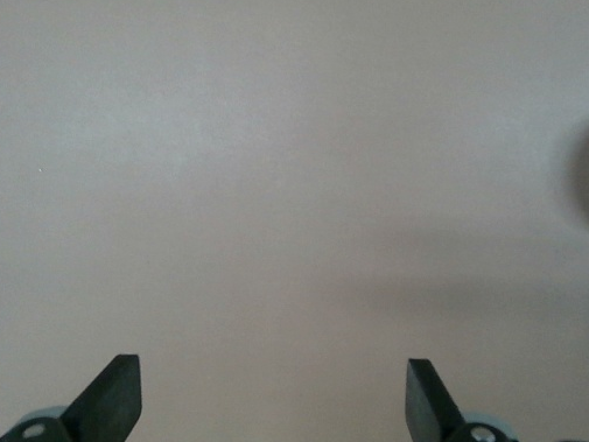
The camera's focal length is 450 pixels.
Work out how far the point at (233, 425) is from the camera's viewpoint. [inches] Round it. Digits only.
27
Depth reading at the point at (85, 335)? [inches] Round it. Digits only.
27
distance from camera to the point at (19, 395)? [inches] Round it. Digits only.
28
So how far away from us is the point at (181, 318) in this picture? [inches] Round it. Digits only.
27
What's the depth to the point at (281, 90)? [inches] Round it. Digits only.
25
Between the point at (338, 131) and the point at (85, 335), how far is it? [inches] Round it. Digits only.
19
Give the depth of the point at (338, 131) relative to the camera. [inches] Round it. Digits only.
25
